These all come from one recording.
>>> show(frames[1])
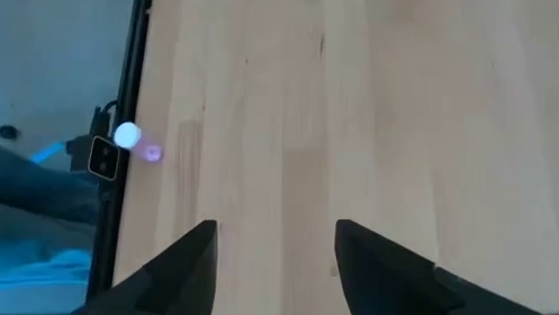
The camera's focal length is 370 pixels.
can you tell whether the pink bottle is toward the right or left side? left
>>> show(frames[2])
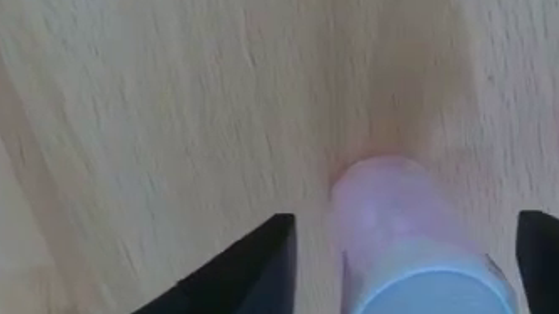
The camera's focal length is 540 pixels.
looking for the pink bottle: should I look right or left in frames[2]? right
